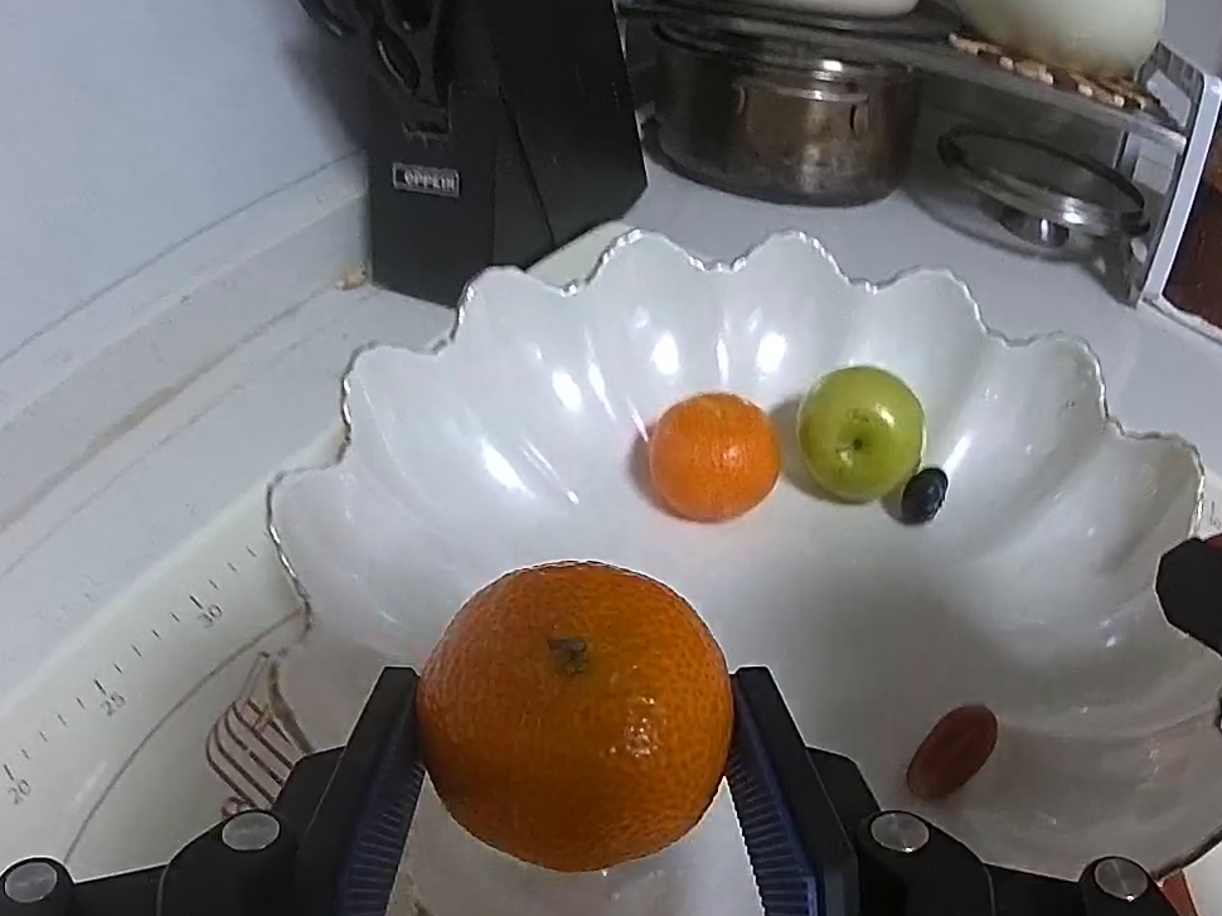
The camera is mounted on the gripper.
How wide does the hand have to open to take the large orange @ x=577, y=730?
(1) 1.0 inches (2) 2.6 inches (3) 1.7 inches
=> 3
From where this photo was taken, how far away is the large orange @ x=577, y=730?
(1) 5.6 inches (2) 3.6 inches
=> 2
